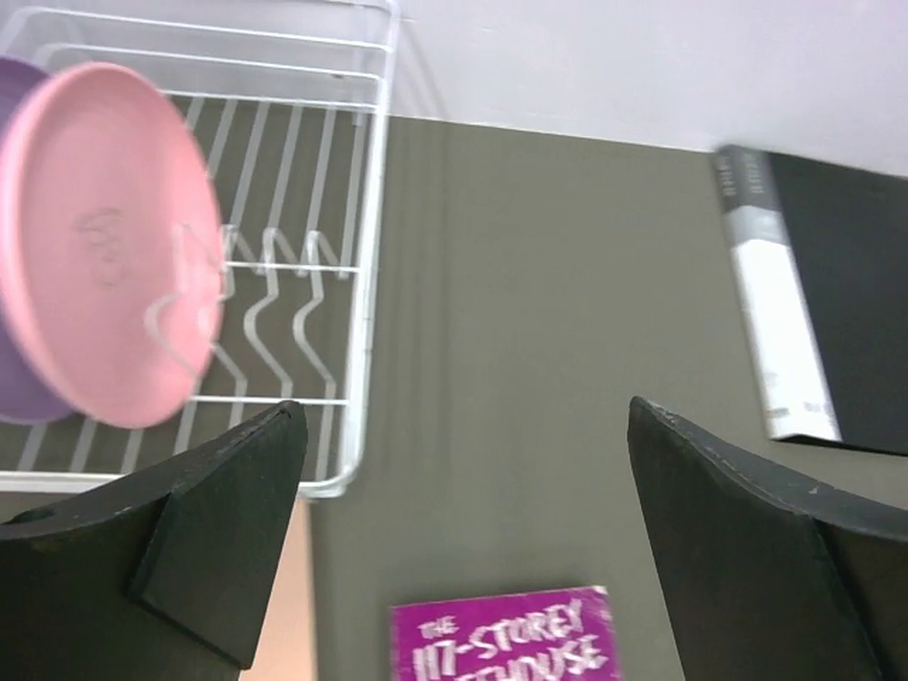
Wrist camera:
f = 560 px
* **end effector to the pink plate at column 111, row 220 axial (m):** 0.165
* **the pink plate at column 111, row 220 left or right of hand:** left
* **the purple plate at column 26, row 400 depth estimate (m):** 0.283
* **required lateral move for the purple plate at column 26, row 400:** left
